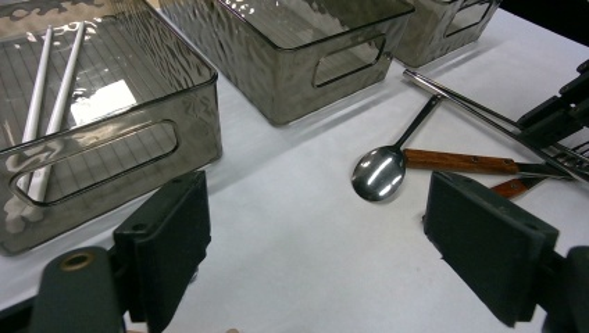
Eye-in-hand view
For the spot at (x=377, y=58) and the spot at (x=518, y=203), whose distance to the camera is larger? The spot at (x=377, y=58).
At what distance from the camera does the spot at (x=310, y=67) appear (inches)? 9.2in.
Estimate how far the spot at (x=349, y=214) lies from the spot at (x=314, y=303) in the physical scene. (Unit: inches) 2.7in.
between the spot at (x=109, y=35) and the spot at (x=314, y=303) which is further from camera The spot at (x=109, y=35).
From the camera, how far is the spot at (x=349, y=214) (inches)? 8.7in.
What is the distance between the camera and the spot at (x=400, y=121) (inches)? 11.4in.
